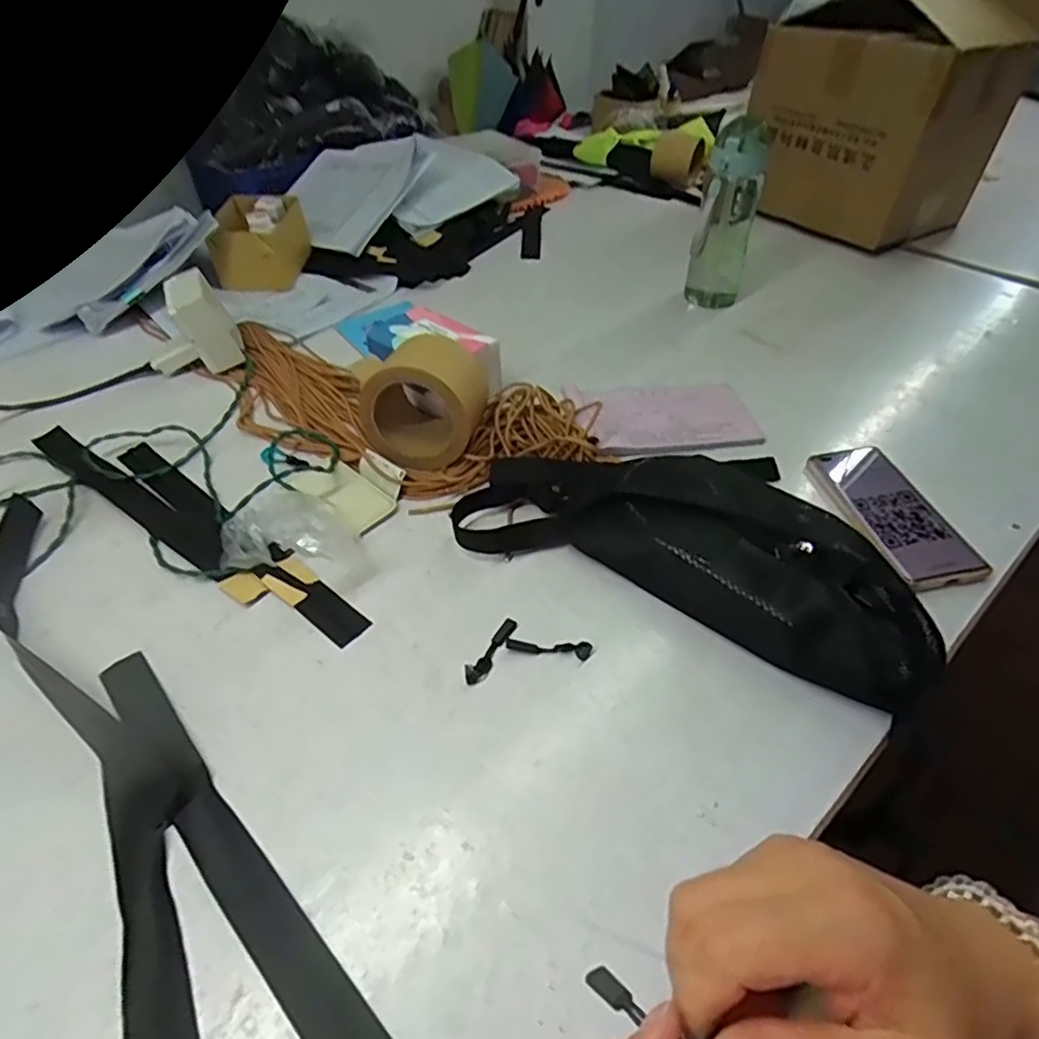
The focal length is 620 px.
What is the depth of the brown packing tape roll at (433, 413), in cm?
59.0
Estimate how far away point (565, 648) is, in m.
0.465
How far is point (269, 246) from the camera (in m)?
0.855
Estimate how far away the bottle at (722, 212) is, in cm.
81.0
